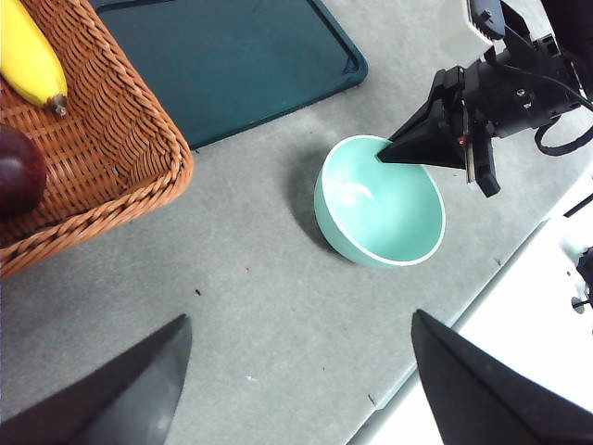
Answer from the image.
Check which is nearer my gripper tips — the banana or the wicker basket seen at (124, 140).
the wicker basket

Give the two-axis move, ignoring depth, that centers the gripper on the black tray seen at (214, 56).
3.4 inches to the left / 3.1 inches up

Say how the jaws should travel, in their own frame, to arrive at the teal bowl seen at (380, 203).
2.9 inches to the right / 2.1 inches down / 11.2 inches forward

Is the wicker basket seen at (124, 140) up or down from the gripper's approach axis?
up

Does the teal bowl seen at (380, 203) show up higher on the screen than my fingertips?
yes

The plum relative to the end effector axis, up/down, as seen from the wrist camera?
0.6 inches up

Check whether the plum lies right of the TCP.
no

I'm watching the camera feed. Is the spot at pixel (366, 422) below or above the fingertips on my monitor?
below

